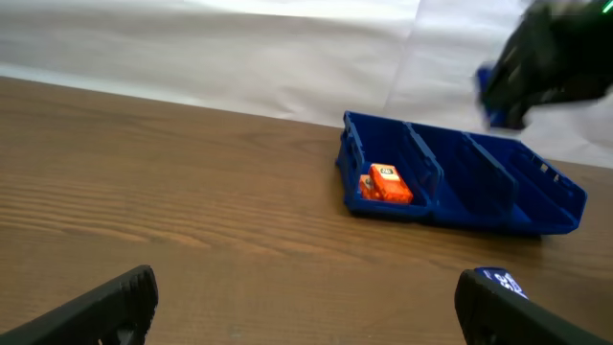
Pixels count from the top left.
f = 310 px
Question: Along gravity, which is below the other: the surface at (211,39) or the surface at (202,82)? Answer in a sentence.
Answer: It's the surface at (202,82).

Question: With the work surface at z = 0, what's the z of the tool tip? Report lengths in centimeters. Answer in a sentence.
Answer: The tips are 16.4 centimetres up.

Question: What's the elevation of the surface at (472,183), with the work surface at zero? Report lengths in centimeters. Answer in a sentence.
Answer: It's 4.0 centimetres up.

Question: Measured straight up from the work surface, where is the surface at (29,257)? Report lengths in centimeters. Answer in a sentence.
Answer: Its height is 0.0 centimetres.

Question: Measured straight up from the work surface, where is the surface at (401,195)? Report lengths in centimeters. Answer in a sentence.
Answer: It's 4.2 centimetres up.

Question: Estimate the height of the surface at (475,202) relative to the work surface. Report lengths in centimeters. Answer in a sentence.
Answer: Its height is 2.3 centimetres.

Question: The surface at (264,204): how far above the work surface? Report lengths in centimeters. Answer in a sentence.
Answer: Its height is 0.0 centimetres.

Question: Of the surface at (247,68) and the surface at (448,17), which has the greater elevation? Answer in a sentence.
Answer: It's the surface at (448,17).

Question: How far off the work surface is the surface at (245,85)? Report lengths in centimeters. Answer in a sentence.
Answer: Its height is 5.7 centimetres.

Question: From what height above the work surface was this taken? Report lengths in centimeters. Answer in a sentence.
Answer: The camera is at 24.5 centimetres.

